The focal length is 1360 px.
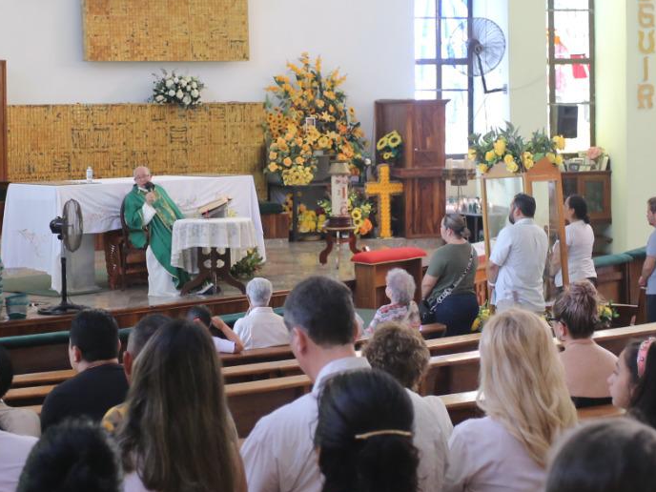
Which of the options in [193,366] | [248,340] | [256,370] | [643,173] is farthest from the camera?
[643,173]

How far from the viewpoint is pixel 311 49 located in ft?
49.0

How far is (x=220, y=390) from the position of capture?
3.14 meters

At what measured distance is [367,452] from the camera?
7.83ft

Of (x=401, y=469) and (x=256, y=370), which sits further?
(x=256, y=370)

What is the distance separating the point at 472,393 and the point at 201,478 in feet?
5.84

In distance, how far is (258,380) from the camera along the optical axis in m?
5.65

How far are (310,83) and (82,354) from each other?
10554mm

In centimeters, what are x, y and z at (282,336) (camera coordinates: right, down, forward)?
(-24, 47, 719)

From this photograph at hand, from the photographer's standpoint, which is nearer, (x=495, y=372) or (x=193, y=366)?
(x=193, y=366)

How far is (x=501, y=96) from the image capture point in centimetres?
1612

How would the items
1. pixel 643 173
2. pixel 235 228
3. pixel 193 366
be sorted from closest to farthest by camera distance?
pixel 193 366 → pixel 235 228 → pixel 643 173

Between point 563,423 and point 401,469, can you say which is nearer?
point 401,469

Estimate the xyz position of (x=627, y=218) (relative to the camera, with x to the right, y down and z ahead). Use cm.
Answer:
(350, -32, 1611)

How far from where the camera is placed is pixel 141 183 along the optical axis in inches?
406

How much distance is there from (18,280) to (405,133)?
202 inches

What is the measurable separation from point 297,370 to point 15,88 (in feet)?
26.5

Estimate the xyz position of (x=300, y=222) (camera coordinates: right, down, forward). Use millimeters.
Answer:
(-278, -240, 13897)

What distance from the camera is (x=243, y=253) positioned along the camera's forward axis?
10.9 meters

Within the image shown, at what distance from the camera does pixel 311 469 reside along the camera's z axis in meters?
3.37

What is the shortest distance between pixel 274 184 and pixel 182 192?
3.56 meters

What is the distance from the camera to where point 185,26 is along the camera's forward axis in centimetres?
1416

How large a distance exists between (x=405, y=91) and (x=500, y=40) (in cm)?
134
